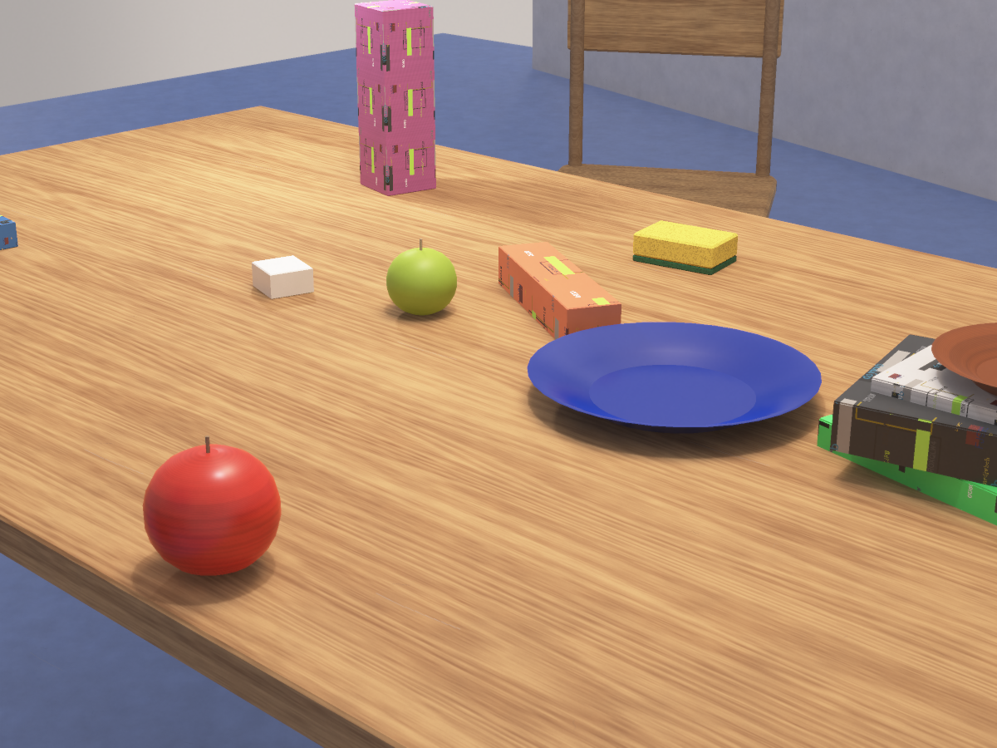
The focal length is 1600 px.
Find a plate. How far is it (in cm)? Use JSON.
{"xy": [674, 376], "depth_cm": 125.3}
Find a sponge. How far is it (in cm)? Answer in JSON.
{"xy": [685, 247], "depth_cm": 151.2}
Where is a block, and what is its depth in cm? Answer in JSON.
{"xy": [282, 277], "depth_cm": 143.9}
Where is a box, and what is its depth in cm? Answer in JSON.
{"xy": [555, 289], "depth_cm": 134.9}
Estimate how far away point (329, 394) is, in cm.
122.8
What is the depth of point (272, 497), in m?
0.943
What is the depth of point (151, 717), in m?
2.218
